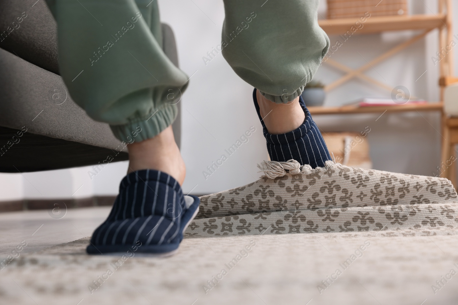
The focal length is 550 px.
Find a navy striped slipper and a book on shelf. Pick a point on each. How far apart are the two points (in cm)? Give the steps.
Navy striped slipper: pixel (145, 215), depth ~ 64.3 cm
Book on shelf: pixel (383, 102), depth ~ 182.3 cm
Gap in the image plane ~ 65.8 cm
Depth gap = 182.3 - 64.3 = 118.0 cm
Straight-line distance = sqrt(gap in the image plane**2 + depth gap**2) = sqrt(65.8**2 + 118.0**2) = 135.1 cm
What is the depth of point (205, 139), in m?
1.94
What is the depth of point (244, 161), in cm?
192.3
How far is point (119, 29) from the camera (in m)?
0.65
